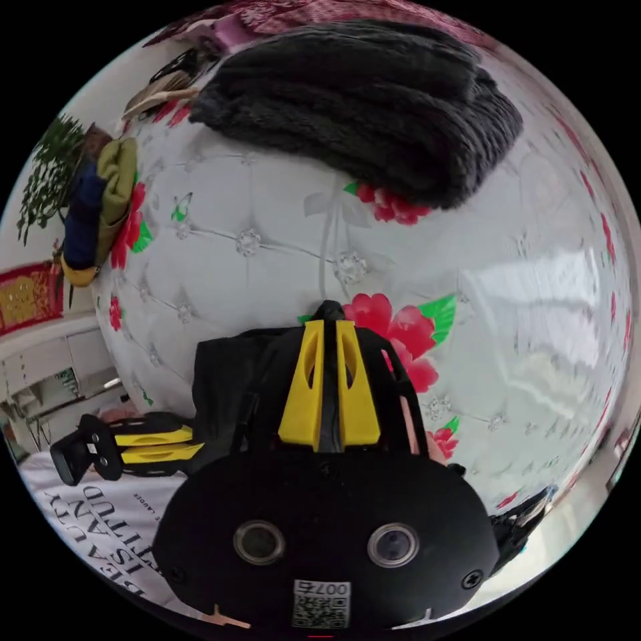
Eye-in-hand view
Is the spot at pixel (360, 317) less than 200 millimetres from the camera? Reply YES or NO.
YES
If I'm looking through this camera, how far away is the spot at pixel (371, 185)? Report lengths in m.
About 0.142 metres.
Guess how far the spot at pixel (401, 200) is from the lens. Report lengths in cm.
Roughly 13.6 centimetres from the viewpoint.
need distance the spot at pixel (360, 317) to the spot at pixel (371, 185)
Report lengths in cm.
Just about 12.6 centimetres.
